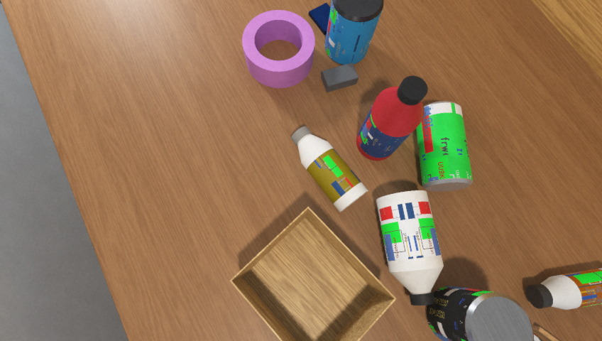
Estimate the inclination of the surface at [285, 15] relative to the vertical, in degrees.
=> 90
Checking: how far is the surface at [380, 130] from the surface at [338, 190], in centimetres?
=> 10
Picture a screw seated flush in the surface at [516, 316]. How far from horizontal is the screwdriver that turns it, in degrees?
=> 90
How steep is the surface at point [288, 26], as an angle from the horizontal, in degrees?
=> 90
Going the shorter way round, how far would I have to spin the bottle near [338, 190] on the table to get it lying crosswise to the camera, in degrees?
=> 53
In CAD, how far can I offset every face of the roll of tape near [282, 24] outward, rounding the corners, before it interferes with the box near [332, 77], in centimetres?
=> 2
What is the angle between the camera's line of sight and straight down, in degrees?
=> 16
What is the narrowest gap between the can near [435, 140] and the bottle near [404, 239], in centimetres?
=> 1
